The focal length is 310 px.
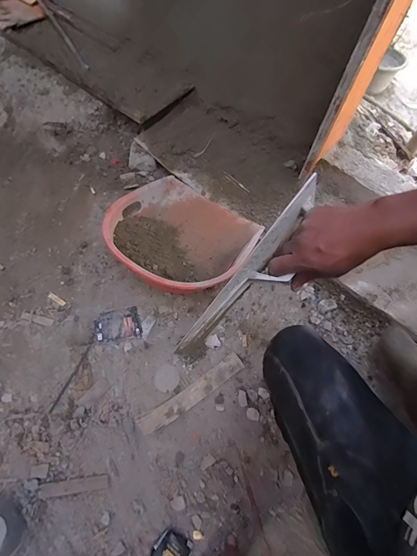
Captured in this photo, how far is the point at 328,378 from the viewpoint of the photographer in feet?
1.794

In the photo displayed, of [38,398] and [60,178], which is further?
[60,178]

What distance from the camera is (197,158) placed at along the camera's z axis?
1.152 m

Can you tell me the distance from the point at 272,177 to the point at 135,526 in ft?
3.448

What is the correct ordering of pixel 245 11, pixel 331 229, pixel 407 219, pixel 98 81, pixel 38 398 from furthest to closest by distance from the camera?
pixel 98 81
pixel 245 11
pixel 38 398
pixel 331 229
pixel 407 219

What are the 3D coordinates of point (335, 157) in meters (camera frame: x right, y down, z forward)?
(0.437, -0.414, 1.074)

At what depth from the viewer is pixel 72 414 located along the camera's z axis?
769 millimetres

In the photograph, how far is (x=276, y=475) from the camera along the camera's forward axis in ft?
2.443

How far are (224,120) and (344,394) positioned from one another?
1.063 m

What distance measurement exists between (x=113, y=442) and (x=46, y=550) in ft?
0.744

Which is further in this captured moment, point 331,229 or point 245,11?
point 245,11

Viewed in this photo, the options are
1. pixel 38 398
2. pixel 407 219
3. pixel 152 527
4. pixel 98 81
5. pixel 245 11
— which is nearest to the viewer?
pixel 407 219

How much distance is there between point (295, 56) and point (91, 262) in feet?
2.964

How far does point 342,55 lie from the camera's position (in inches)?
35.38

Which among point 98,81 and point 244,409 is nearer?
point 244,409

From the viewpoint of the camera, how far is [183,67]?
1204 millimetres

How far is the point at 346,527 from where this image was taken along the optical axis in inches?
17.35

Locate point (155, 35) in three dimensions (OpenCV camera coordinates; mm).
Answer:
(-196, -902, 1166)

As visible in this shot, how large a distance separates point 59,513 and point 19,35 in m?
1.681

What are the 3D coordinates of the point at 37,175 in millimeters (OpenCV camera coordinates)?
(-602, -360, 1103)

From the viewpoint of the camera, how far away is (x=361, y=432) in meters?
0.482

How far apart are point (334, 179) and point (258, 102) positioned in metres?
0.388

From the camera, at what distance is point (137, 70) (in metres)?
1.231
